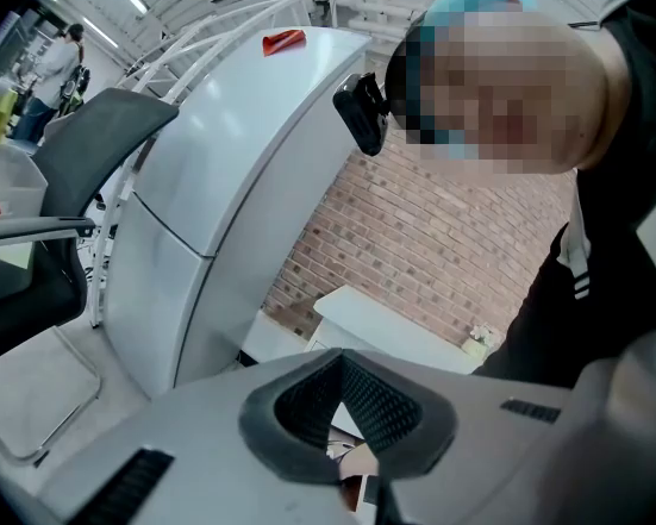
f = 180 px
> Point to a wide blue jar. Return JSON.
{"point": null}
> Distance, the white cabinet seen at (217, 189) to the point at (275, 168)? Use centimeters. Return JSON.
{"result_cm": 16.4}
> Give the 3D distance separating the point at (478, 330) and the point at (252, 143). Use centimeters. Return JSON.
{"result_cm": 114.9}
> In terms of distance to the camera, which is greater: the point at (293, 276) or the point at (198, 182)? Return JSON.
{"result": "point at (293, 276)"}
